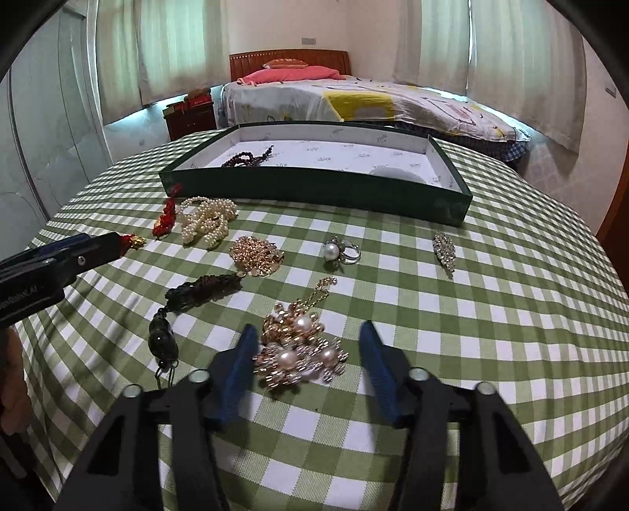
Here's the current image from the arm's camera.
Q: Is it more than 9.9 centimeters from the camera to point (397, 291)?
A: Yes.
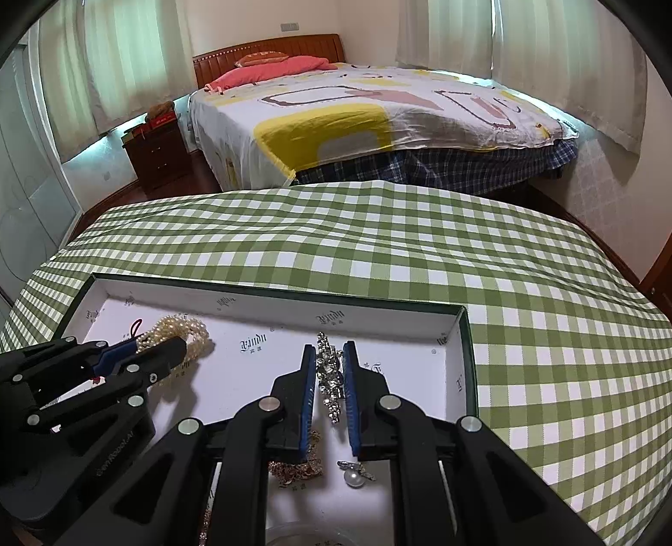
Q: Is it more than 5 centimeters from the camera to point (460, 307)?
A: Yes.
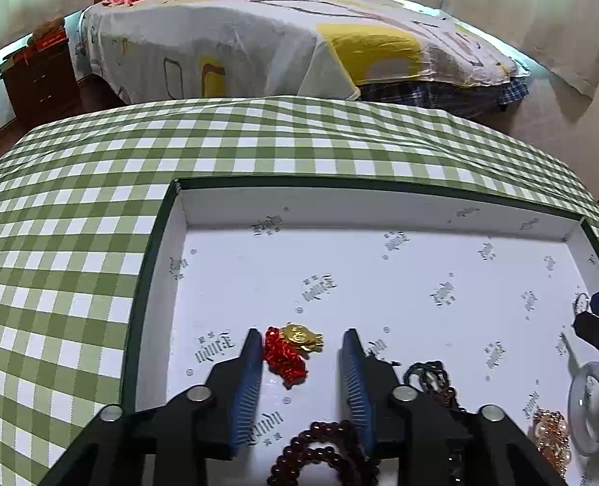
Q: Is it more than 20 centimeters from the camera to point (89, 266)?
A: No.
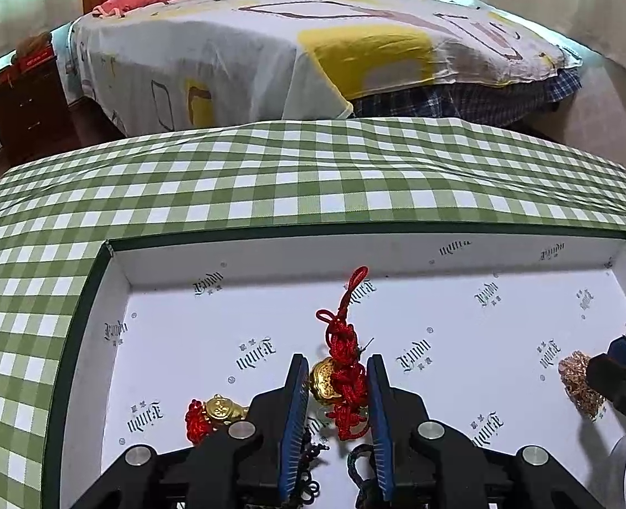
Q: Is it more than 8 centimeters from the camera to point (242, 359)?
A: Yes.
